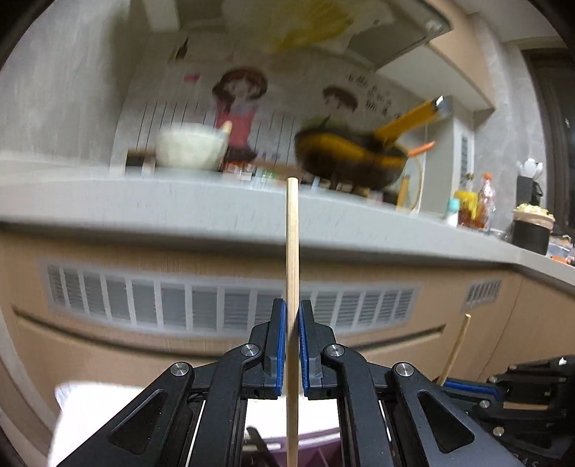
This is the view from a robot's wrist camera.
**Question:** The wooden chopstick at [291, 276] and the point at [339, 57]: distance, in millimetres? Number only.
**Answer:** 1073

**Question:** If I'm looking through this camera, how far away is the point at [224, 142], in millimetres? Number only.
**Answer:** 310

**Question:** How far away does the wooden chopstick at [291, 276] sit from the point where this was shot, in millimetres? Number only.
**Answer:** 117

**Question:** Looking at this photo, what's the depth of the point at [160, 349], in millimetres? Number only.
**Answer:** 242

**Question:** Distance of the point at [224, 142] relative to the point at [326, 336], in millimetres? Number only.
**Answer:** 304

**Question:** What's the depth to the point at [269, 232], in millimetres? Number only.
**Answer:** 224

**Question:** What is the distance between the camera and the point at [339, 57], in millimetres? Number only.
**Answer:** 774

**Question:** the point at [314, 87] vs the point at [246, 356], which is further away
**Answer:** point at [314, 87]

